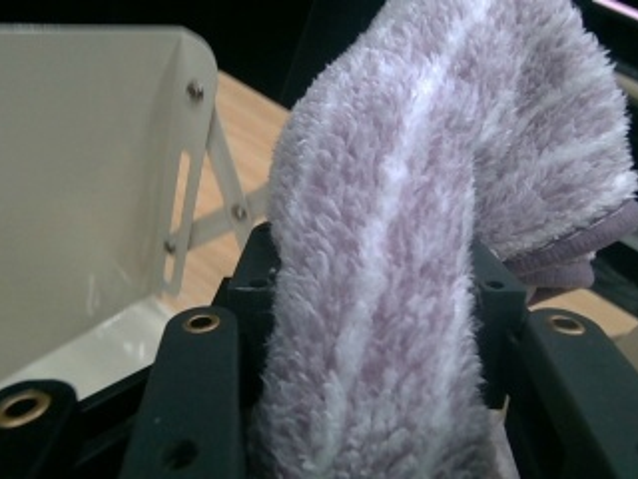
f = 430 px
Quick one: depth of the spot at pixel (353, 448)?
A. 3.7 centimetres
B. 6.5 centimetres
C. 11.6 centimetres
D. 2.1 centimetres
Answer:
B
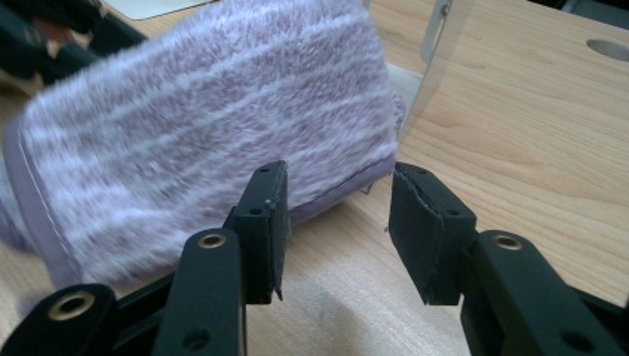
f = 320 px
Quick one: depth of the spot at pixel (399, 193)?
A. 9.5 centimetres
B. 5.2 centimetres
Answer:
A
